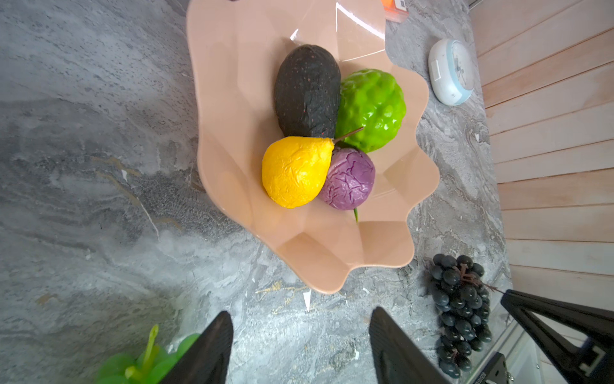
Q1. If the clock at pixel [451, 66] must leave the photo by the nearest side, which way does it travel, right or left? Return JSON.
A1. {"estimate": "right"}

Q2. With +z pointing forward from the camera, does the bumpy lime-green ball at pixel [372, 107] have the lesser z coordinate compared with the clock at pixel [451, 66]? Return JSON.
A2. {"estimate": "yes"}

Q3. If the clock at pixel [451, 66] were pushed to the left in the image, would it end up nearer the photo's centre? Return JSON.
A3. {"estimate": "yes"}

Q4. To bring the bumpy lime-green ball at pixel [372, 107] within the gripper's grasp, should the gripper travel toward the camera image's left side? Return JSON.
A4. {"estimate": "no"}

